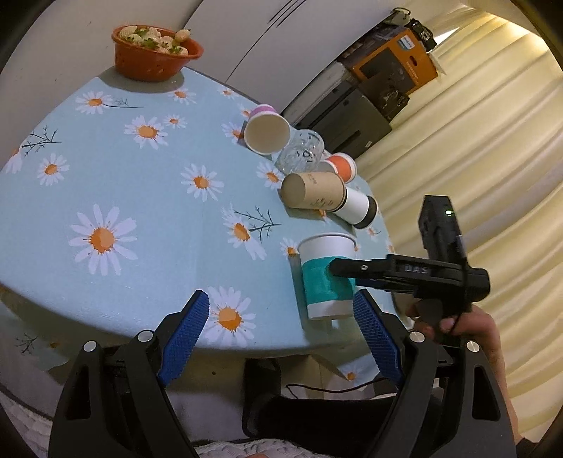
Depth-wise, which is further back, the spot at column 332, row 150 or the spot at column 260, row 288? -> the spot at column 332, row 150
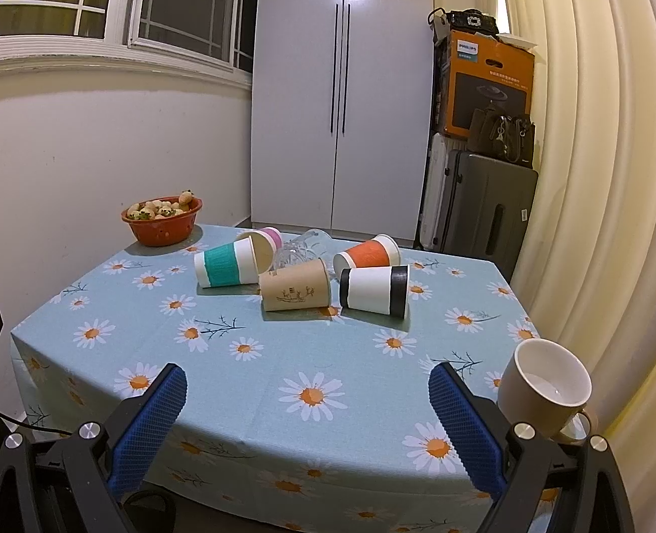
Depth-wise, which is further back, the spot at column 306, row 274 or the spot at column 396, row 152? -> the spot at column 396, row 152
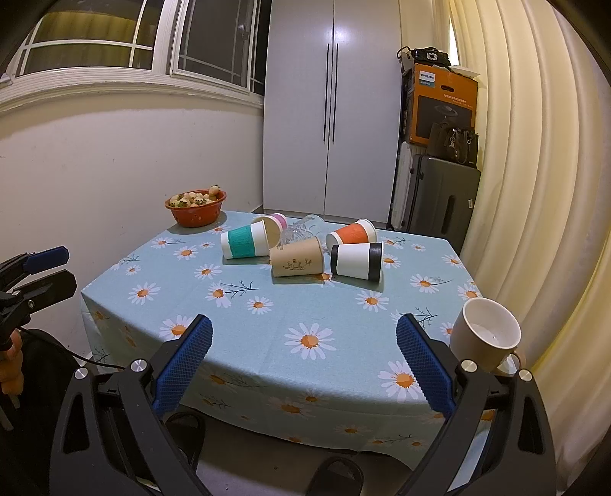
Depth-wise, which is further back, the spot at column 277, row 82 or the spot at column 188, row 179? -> the spot at column 277, row 82
